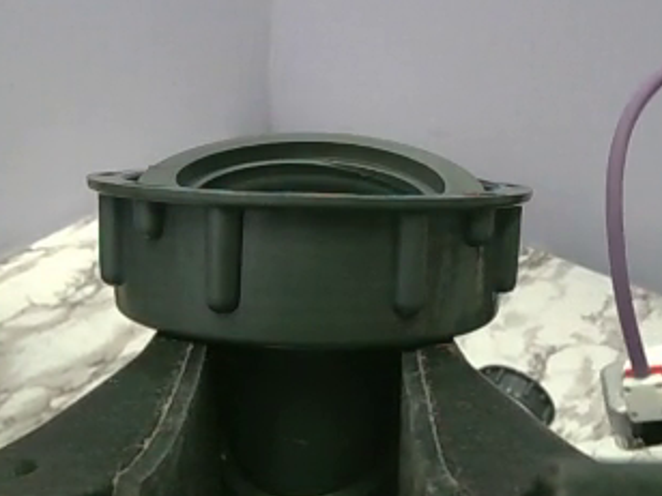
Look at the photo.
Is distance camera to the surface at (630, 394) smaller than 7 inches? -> No.
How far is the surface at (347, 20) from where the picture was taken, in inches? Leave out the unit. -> 40.2
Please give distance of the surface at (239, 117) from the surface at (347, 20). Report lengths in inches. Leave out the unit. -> 7.7
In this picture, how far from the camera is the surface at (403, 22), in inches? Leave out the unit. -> 38.4
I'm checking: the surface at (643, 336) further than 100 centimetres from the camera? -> No.
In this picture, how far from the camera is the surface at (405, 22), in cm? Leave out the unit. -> 97.2
